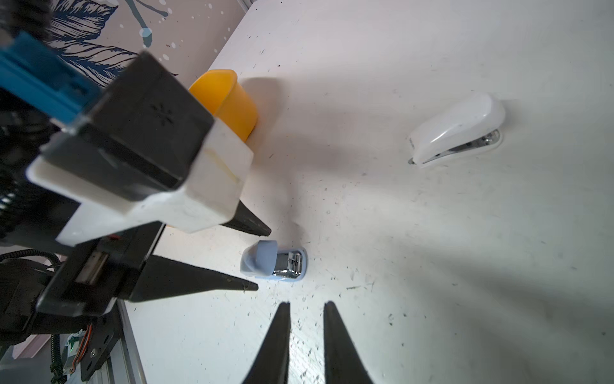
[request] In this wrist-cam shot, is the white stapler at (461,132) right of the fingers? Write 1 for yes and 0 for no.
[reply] 1
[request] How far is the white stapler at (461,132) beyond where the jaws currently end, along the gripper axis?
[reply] 8 centimeters.
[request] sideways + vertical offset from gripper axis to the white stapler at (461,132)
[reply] Right by 11 centimeters, up by 5 centimeters.
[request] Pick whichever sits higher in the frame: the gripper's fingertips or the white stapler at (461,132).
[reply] The white stapler at (461,132).
